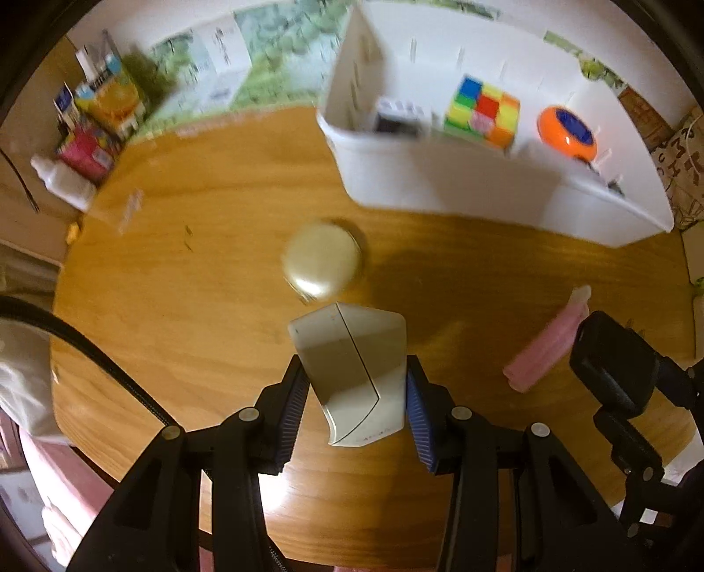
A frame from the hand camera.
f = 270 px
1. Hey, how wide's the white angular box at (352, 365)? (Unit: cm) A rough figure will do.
4
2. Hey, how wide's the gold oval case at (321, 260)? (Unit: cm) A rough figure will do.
5
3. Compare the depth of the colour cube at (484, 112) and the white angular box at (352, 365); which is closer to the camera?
white angular box
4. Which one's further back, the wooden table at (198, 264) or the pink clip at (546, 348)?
wooden table
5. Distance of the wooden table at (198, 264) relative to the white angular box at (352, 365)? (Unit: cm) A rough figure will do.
15
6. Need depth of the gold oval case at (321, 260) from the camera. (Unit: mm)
161
